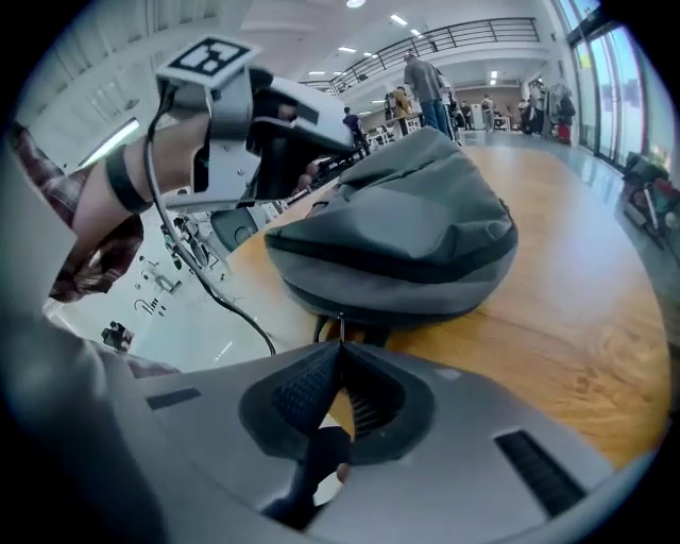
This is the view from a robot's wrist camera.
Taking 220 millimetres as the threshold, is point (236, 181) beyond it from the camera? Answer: no
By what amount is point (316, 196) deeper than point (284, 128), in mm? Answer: 544 millimetres
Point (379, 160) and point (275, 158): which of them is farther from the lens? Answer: point (379, 160)
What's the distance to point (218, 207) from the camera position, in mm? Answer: 92 millimetres
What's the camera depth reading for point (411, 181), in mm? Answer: 234 millimetres
